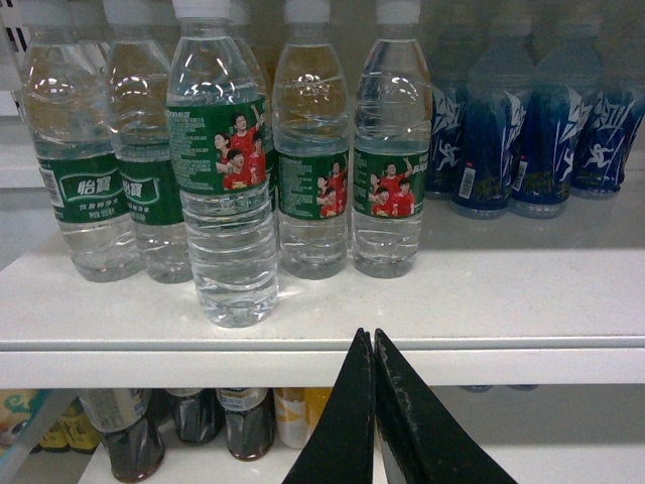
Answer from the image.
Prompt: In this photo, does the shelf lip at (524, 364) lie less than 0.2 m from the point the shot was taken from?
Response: nope

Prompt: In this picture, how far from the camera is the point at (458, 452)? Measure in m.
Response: roughly 0.063 m

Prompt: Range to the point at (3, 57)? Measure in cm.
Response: roughly 51.3 cm

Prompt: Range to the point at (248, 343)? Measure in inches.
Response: roughly 12.0 in

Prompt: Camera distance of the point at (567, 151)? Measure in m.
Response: roughly 0.453 m

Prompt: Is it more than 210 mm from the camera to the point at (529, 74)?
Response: yep

